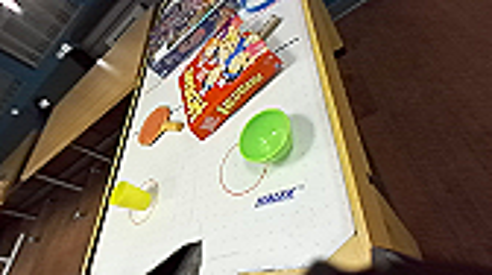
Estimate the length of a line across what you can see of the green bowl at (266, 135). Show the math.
Physical size ≈ 9.7 cm
Edge pixels: (266, 112), (266, 162)
Apparent size = 162 − 112 = 50 px
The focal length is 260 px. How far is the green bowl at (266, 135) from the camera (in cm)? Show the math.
Depth = focal length × physical size ÷ apparent size = 260 × 9.7 ÷ 50 = 50.4 cm
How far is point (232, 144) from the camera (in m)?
0.601
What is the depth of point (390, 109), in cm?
126.8
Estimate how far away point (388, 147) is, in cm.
118.6
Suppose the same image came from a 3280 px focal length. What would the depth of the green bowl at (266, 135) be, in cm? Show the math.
Depth = focal length × physical size ÷ apparent size = 3280 × 9.7 ÷ 50 = 636.3 cm
